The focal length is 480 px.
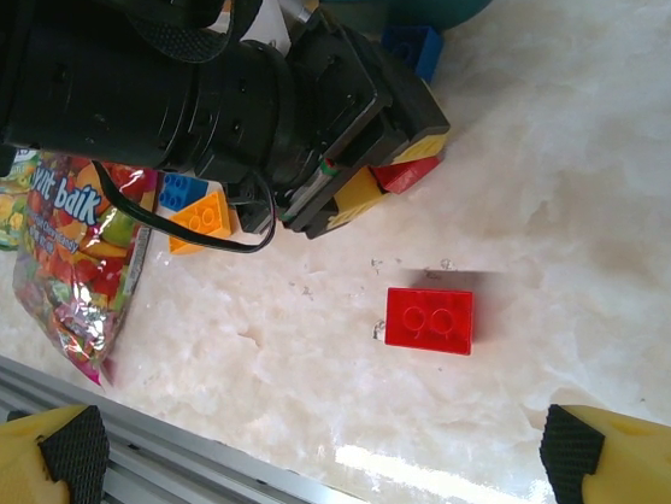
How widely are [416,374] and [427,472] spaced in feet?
0.175

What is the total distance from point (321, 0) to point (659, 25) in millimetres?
169

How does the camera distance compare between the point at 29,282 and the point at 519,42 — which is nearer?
the point at 519,42

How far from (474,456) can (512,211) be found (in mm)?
132

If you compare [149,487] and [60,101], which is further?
[149,487]

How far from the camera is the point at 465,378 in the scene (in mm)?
259

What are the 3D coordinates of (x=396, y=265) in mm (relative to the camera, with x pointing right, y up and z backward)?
(37, -8, -291)

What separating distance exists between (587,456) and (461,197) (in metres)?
0.205

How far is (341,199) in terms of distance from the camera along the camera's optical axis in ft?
0.820

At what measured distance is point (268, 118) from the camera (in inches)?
7.03

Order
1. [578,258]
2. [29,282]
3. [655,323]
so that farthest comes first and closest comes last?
[29,282]
[578,258]
[655,323]

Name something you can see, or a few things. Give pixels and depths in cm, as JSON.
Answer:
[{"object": "loose red lego", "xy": [429, 320], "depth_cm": 25.3}]

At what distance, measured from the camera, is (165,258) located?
0.421 meters

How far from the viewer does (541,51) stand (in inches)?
10.09

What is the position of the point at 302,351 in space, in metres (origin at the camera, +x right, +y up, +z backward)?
(-0.022, -0.068, -0.323)

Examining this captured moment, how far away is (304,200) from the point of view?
21.3 cm

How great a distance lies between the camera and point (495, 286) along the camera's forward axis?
0.840ft

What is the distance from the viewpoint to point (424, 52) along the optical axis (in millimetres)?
275
